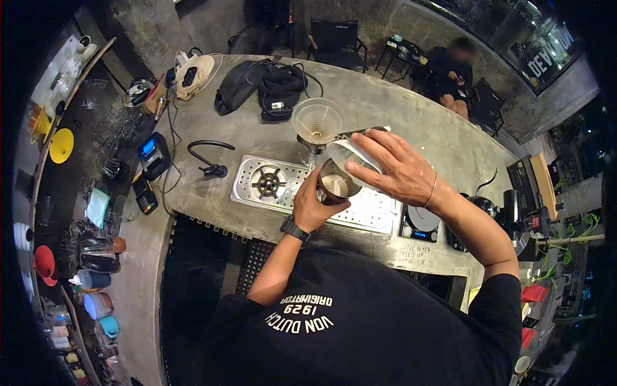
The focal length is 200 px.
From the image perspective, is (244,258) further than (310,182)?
Yes

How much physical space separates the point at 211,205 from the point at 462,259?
0.946m

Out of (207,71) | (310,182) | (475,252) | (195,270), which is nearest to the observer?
(475,252)

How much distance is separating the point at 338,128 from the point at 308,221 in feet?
0.791

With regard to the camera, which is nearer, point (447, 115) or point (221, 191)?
point (221, 191)

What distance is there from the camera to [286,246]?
0.403 metres

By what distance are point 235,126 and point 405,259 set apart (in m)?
0.750

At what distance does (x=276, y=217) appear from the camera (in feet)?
1.933

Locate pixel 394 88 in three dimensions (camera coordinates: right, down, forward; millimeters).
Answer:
(350, -487, 726)

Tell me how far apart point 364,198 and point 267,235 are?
318 mm

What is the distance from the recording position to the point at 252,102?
66.0cm

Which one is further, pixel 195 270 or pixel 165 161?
pixel 195 270

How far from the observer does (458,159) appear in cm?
67.7

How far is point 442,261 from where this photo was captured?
57.8 cm

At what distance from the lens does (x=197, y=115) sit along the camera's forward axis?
64.0 centimetres

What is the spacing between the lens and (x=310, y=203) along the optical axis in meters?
0.416

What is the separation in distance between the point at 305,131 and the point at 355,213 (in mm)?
281

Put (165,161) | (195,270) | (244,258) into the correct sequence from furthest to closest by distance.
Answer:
(244,258)
(195,270)
(165,161)

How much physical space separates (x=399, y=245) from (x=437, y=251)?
0.548ft

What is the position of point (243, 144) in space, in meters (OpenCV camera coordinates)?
(-0.244, -0.183, 0.629)

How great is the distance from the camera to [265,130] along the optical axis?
645 millimetres

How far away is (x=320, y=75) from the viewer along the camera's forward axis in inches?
27.81

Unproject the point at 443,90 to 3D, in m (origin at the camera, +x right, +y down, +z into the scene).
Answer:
(1.320, -1.115, 1.485)
